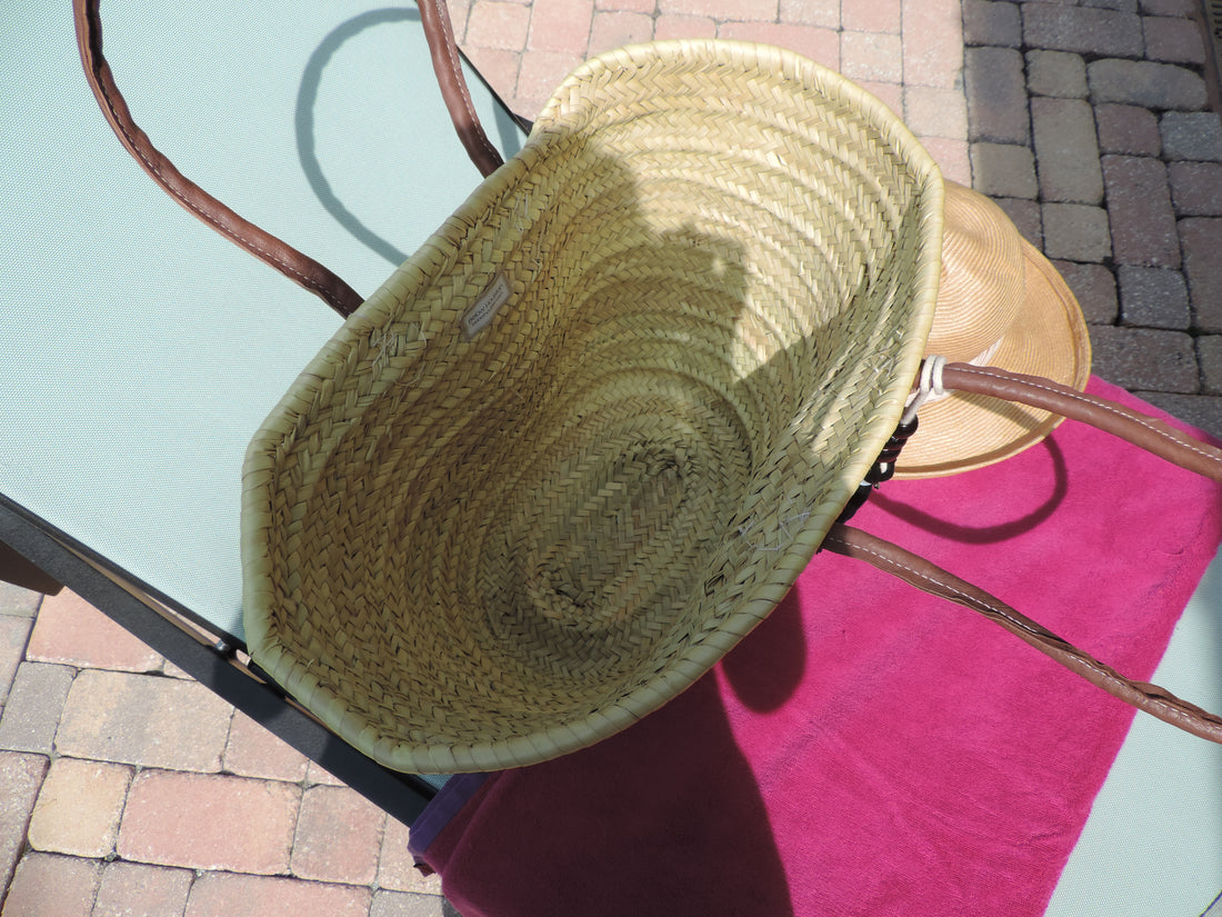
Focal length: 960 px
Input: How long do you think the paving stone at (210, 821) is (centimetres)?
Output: about 18.0 centimetres
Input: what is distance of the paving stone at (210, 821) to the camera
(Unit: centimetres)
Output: about 102.2 centimetres
